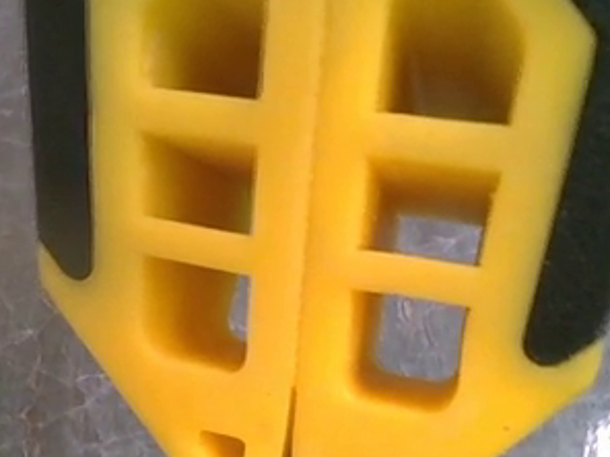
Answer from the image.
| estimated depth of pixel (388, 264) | 7.0 cm |
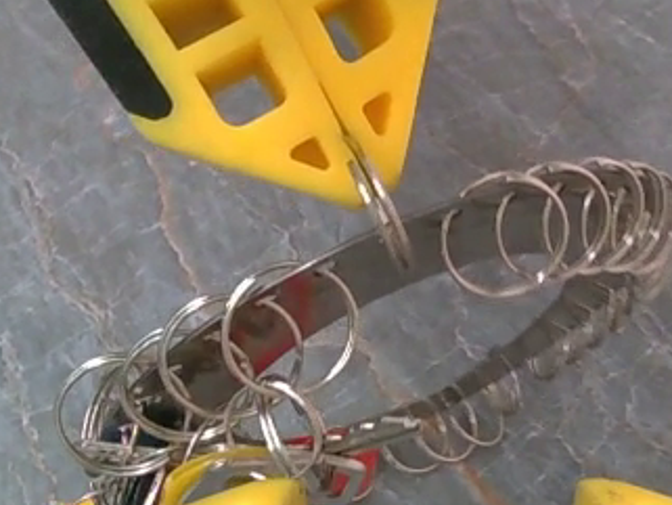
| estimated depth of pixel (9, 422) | 26.5 cm |
